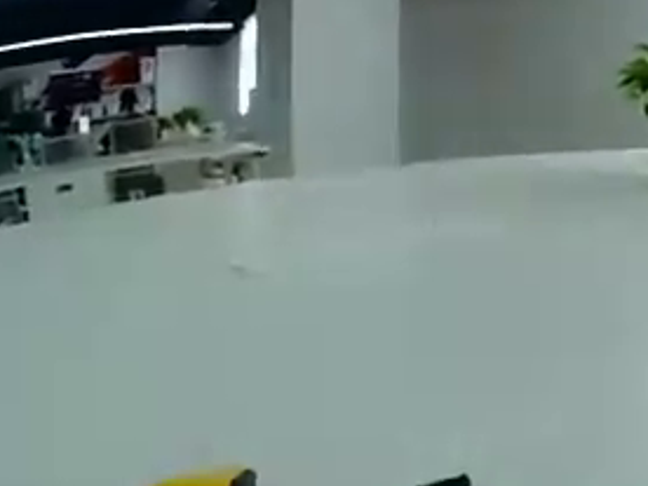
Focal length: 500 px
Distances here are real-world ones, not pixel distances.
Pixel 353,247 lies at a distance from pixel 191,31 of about 215.6 inches.
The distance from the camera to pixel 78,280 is 17.8 inches.
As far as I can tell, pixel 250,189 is 36.0 inches from the camera.
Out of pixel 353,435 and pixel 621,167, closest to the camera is pixel 353,435.
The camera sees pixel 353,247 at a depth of 19.3 inches.
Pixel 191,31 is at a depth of 203.4 inches.
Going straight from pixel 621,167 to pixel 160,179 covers 88.1 inches.
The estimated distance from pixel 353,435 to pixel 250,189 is 29.4 inches.
